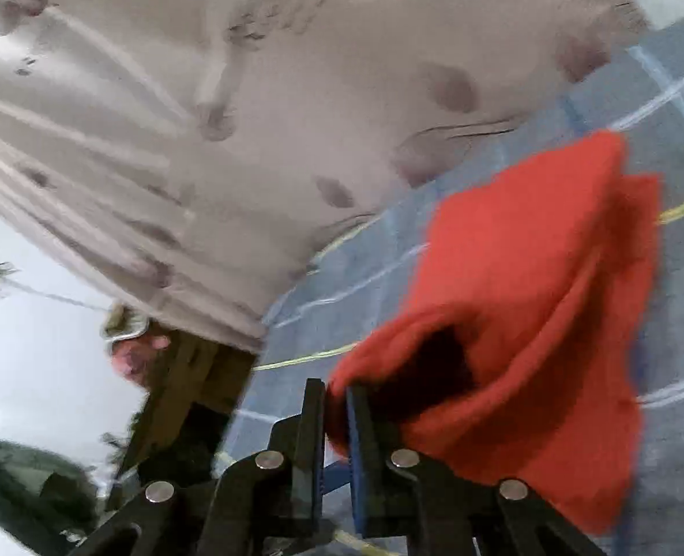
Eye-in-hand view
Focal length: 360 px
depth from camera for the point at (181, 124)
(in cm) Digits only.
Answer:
50.0
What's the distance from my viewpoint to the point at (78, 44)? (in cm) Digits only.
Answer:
35.2
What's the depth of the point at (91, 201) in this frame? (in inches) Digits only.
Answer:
27.9
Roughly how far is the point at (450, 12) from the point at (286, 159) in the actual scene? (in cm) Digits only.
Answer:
33.7
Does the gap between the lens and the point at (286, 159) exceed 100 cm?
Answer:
Nope
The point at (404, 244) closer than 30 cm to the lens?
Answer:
Nope
